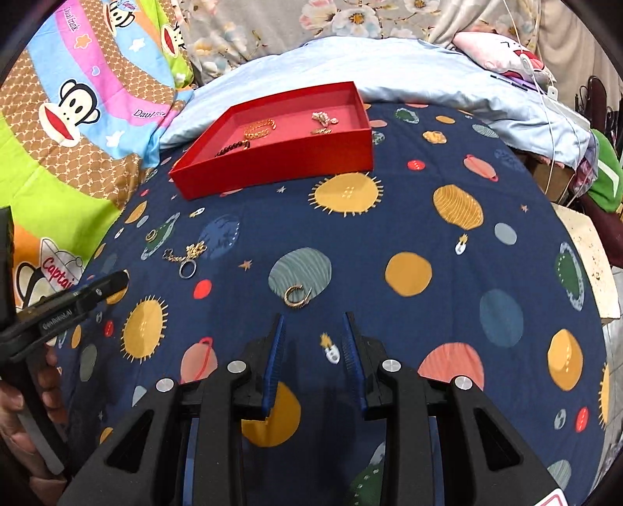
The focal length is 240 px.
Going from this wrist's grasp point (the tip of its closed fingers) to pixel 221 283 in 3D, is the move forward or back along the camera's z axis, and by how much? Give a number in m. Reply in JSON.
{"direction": "forward", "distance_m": 0.063}

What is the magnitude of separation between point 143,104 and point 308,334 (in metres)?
0.784

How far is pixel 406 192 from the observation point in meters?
0.208

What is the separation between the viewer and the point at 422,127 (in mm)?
285

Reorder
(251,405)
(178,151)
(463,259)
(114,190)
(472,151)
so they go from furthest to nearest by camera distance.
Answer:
1. (178,151)
2. (114,190)
3. (472,151)
4. (463,259)
5. (251,405)

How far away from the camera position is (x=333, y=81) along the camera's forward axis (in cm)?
39.5

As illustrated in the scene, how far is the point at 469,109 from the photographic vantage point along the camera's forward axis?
32.4cm

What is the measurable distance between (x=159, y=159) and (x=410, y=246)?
57.7cm

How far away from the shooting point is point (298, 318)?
0.525 ft

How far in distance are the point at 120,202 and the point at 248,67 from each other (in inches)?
32.88

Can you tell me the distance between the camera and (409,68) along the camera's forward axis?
1.443 ft

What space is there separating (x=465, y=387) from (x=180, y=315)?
203 millimetres

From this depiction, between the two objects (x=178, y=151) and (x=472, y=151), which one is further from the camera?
(x=178, y=151)

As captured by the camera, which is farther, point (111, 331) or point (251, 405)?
point (111, 331)

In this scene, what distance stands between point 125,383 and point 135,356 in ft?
0.096

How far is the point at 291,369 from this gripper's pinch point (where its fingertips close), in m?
0.036

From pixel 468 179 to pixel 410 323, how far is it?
17.5 centimetres

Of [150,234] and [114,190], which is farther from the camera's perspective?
[114,190]

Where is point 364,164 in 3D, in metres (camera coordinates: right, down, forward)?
(0.052, -0.099, 0.228)

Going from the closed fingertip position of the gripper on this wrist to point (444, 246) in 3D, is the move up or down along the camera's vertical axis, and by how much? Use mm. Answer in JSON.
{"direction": "up", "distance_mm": 49}

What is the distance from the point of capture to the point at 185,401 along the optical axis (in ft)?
0.210

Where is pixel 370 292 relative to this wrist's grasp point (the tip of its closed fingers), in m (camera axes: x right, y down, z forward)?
(0.038, -0.016, 0.031)

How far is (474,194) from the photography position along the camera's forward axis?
19.3cm

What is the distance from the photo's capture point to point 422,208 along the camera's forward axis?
0.634 ft

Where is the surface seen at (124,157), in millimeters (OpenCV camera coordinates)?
(-434, -241, 387)

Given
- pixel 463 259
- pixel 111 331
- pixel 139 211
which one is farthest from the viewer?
pixel 139 211

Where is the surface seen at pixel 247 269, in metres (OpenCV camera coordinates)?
(-0.054, 0.007, 0.194)
